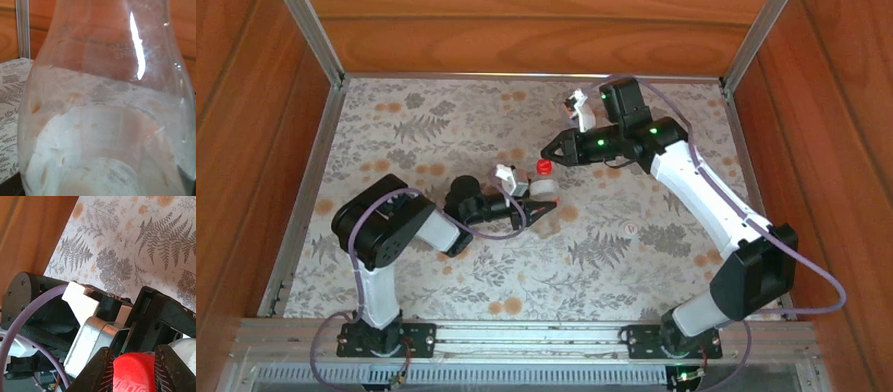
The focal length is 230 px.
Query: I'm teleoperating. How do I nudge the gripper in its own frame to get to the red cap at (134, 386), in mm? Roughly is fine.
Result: The fingertips need to go 0mm right, 14mm down and 4mm back.
